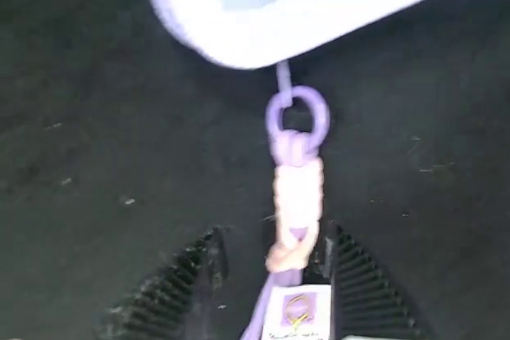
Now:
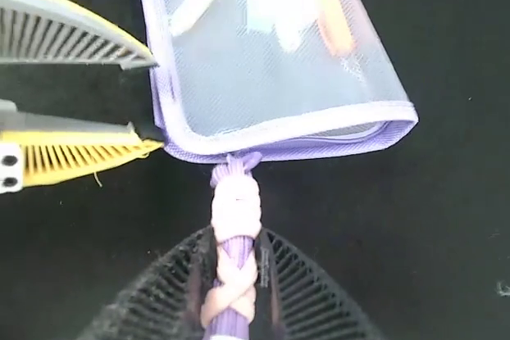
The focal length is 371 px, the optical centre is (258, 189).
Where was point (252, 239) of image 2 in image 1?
moved
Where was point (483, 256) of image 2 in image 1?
out of view
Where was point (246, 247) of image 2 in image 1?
moved
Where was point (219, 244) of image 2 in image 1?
moved
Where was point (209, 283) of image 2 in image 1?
moved
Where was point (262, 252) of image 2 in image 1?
moved
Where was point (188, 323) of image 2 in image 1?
on the gripper
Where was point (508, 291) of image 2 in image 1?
out of view
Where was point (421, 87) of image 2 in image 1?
out of view
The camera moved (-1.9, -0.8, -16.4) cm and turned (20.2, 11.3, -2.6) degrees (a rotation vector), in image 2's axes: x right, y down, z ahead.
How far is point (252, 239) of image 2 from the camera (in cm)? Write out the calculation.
Same point in image 1: it moved, so can't triangulate
Depth by eye ≈ 13.7 cm
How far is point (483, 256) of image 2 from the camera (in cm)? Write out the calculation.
Same point in image 1: out of view, so can't triangulate
Depth by eye ≈ 34.9 cm
